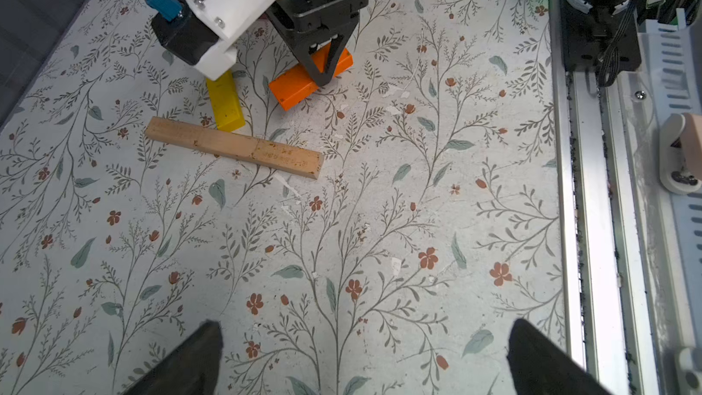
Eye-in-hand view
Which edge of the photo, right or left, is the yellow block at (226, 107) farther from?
Right
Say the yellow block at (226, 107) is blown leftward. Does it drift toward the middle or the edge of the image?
The edge
